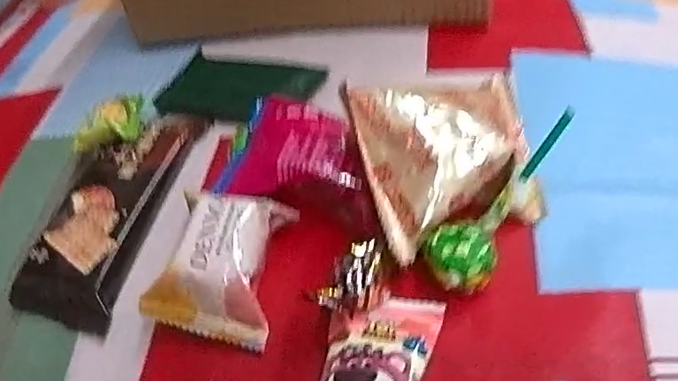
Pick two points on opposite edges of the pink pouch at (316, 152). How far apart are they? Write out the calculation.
Actual size ≈ 4.2 cm
Endpoints: (297, 209), (330, 112)
Size in pixels = √((330 - 297)² + (209 - 112)²) = 102 px
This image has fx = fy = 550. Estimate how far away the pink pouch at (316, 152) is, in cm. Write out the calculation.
Distance from the camera = focal length × actual size / size in pixels = 550 × 4.2 / 102 = 22.6 cm
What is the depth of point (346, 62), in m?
0.299
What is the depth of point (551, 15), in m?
0.316
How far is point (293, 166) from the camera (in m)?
0.208
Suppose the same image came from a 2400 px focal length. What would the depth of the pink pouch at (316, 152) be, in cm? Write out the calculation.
Distance from the camera = focal length × actual size / size in pixels = 2400 × 4.2 / 102 = 98.8 cm
